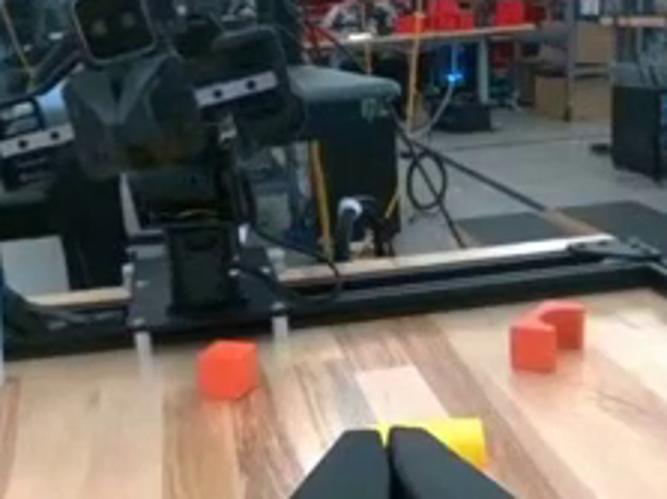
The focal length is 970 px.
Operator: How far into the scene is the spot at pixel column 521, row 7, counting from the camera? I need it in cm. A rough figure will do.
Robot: Somewhere near 502 cm.
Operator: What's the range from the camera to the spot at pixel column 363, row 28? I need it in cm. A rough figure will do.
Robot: Its depth is about 477 cm.
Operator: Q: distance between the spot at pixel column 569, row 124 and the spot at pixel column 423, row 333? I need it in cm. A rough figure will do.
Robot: 500 cm
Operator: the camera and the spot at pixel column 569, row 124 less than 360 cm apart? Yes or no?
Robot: no
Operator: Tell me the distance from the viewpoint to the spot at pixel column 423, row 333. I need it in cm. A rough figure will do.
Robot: About 75 cm from the camera.
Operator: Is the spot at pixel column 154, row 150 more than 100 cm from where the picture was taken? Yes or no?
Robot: no
